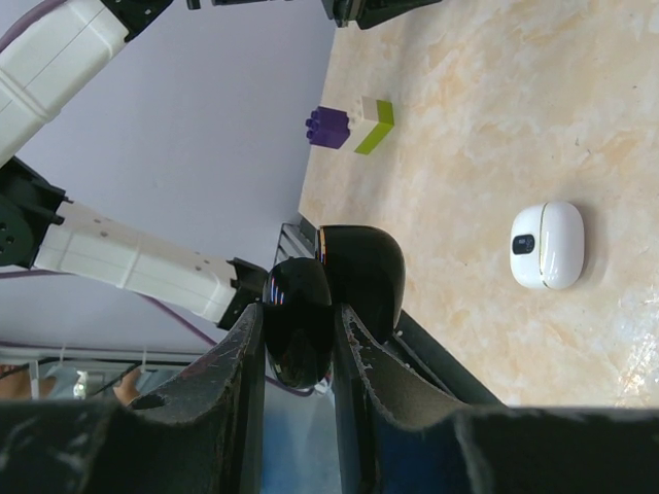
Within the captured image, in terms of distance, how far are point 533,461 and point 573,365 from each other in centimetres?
27.1

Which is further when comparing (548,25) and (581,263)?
(548,25)

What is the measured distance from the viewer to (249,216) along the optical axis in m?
0.822

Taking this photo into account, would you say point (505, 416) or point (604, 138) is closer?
point (505, 416)

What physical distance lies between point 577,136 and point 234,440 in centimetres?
28.5

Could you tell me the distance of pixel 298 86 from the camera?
77.4 cm

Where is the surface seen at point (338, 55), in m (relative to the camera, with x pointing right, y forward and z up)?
(0.013, 0.687, 0.296)

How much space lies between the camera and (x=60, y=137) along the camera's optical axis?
67.7cm

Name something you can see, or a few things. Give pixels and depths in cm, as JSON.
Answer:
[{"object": "glossy black charging case", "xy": [362, 269], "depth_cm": 15.0}]

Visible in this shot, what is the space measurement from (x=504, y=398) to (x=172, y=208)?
63.3 centimetres

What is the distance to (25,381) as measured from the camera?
2.415 feet

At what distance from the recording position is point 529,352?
294 mm

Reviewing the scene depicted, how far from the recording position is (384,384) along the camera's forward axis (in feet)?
0.267

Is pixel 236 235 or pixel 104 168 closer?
pixel 104 168

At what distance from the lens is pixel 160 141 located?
2.390 feet

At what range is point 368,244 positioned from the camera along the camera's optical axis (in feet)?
0.496

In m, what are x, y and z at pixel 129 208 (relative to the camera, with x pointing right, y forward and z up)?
(-0.342, 0.747, 0.066)

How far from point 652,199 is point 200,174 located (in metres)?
0.671
